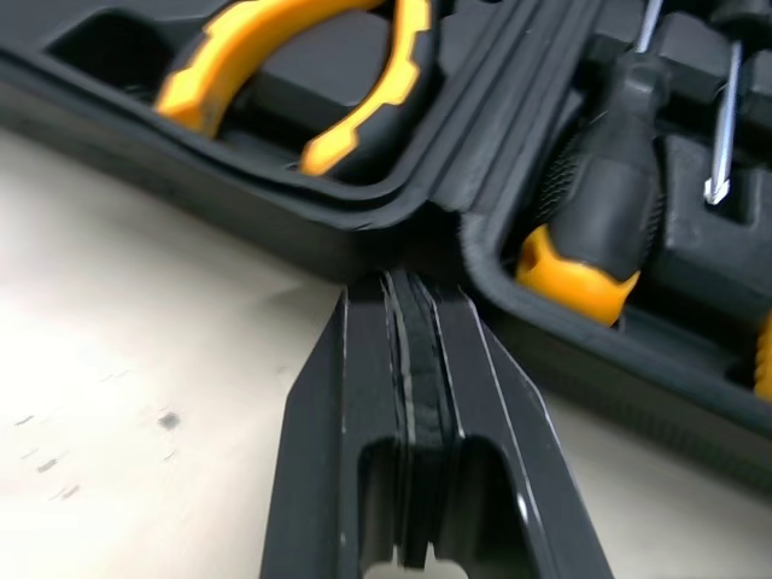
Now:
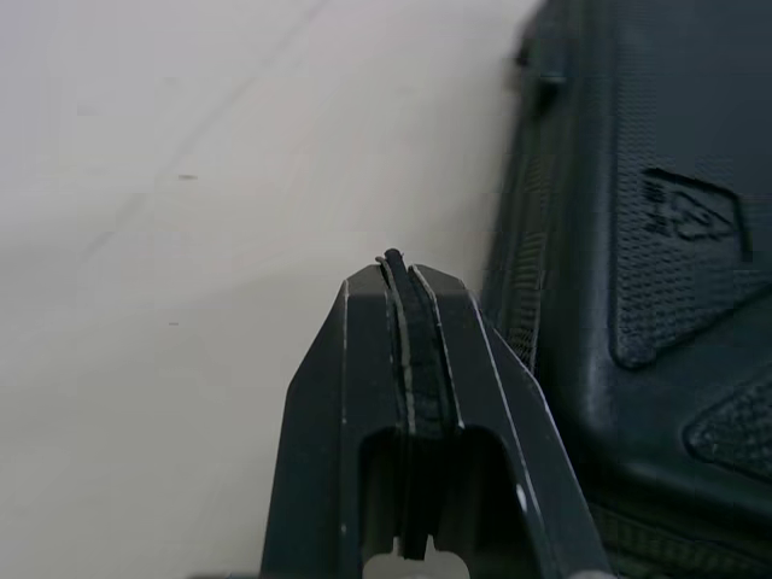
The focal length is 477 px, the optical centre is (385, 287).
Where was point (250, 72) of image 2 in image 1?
out of view
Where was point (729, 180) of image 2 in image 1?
out of view
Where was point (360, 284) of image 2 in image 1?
on the gripper
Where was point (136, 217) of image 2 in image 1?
out of view
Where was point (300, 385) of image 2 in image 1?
on the gripper
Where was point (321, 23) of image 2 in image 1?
out of view
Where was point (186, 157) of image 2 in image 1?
out of view
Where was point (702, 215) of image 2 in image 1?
out of view
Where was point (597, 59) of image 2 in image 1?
out of view
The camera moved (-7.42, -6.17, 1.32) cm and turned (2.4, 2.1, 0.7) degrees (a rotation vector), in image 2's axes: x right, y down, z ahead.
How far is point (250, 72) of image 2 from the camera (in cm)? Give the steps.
Match in image 1: out of view, so can't triangulate
Estimated depth ~ 19.7 cm
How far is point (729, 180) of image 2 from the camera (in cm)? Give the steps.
Match in image 1: out of view, so can't triangulate
Estimated depth ~ 11.4 cm
